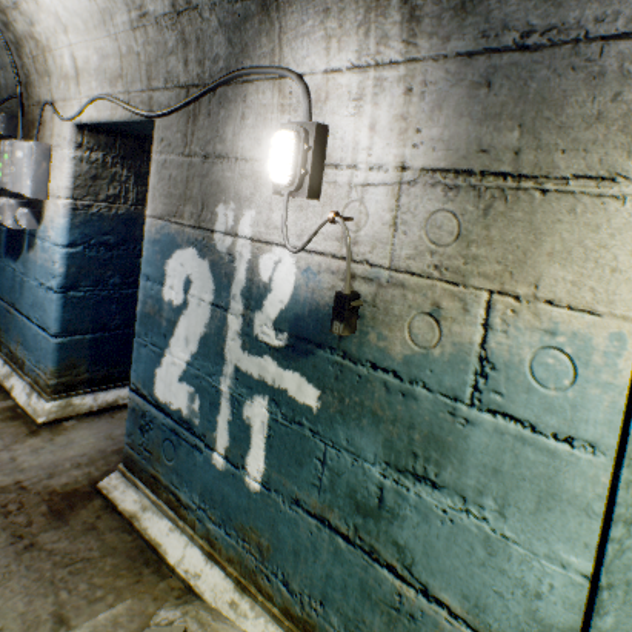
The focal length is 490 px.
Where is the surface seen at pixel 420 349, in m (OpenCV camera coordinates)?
(0.32, 0.10, 1.60)

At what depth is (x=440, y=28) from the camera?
1.40m

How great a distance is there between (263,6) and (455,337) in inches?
56.9

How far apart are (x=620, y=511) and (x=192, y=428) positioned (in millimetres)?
1738

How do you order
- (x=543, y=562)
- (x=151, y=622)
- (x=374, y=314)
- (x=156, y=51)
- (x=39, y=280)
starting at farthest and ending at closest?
1. (x=39, y=280)
2. (x=156, y=51)
3. (x=151, y=622)
4. (x=374, y=314)
5. (x=543, y=562)

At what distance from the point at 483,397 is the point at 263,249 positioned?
39.8 inches

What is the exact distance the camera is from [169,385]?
99.7 inches

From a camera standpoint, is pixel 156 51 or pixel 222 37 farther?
pixel 156 51

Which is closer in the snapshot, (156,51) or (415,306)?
(415,306)

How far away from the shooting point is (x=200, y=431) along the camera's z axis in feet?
7.83

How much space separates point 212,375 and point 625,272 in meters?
1.67

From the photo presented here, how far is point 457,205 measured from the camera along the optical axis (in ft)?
4.80

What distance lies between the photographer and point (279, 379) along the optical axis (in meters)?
2.02

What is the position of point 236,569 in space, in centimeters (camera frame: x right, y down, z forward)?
(-36, 108, 229)

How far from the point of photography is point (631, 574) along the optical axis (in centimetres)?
135

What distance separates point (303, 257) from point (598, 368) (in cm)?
101

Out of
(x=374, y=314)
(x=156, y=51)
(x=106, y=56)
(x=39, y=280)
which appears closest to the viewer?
(x=374, y=314)

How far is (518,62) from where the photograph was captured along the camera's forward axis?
50.9 inches

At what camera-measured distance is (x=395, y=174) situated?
158cm

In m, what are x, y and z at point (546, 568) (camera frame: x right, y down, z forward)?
(0.60, 0.65, 1.43)

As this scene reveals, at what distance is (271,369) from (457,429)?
2.59ft

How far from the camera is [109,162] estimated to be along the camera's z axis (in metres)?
3.41

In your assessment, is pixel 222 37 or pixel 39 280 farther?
pixel 39 280
